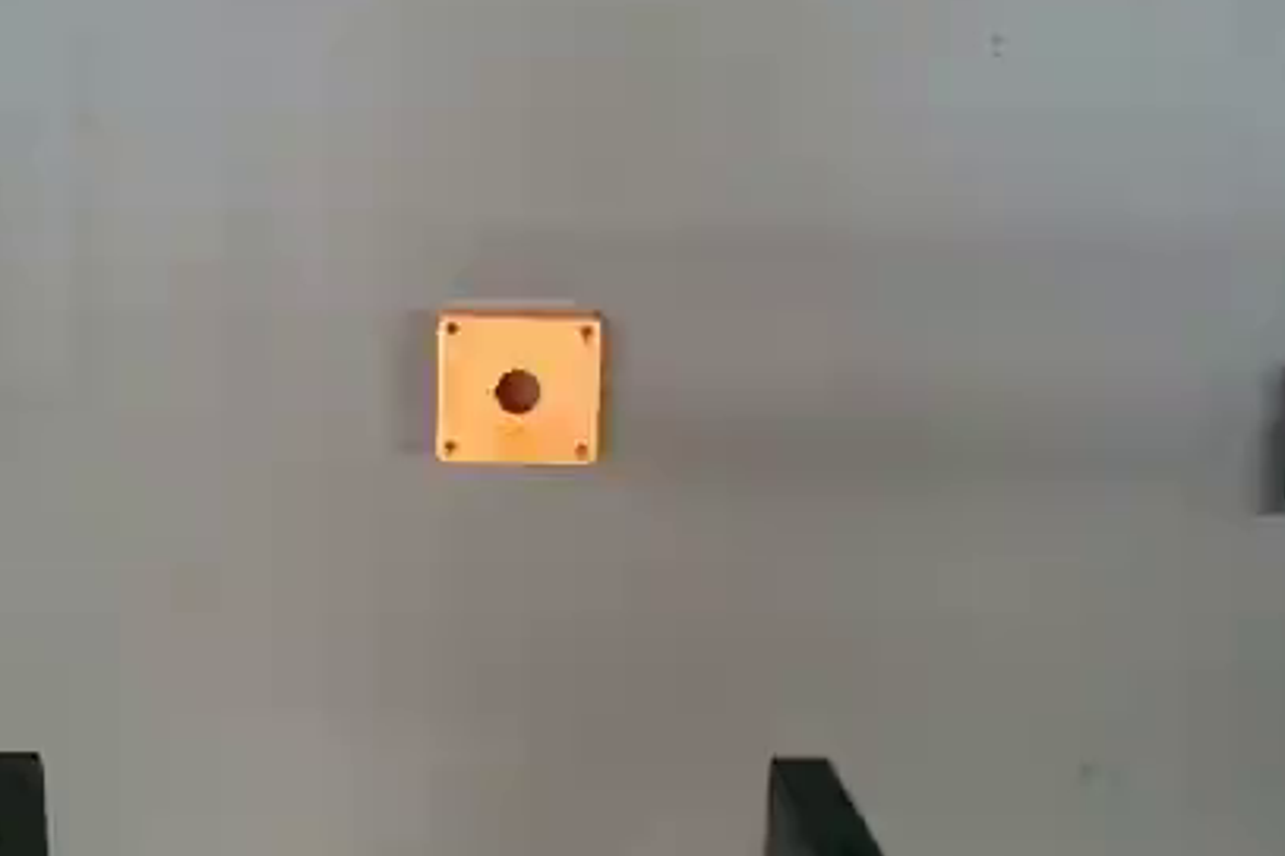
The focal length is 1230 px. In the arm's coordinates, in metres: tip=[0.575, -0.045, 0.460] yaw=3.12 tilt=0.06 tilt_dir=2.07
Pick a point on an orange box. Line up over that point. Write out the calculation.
Orange box: pixel (519, 374)
Spot straight below the gripper: (450, 324)
Gap right in the image ≈ 0.033 m
Gap up in the image ≈ -0.025 m
Image right, in the arm's axes = (cos(yaw), sin(yaw)) = (cos(3.12), sin(3.12)) = (-1.000, 0.022)
Image up, in the arm's axes = (-sin(yaw), cos(yaw)) = (-0.022, -1.000)
Move = gap right × image right + gap up × image up = 0.033 × (-1.000, 0.022) + (-0.025) × (-0.022, -1.000) = (-0.032, 0.026) m
Target = tip + move = (0.575, -0.045) + (-0.032, 0.026) = (0.543, -0.019) m
Length of the move = √((-0.032)² + 0.026²) = 0.041 m
Lined up to begin with (within 0.02 m)? 0.041 ≥ 0.02, so no
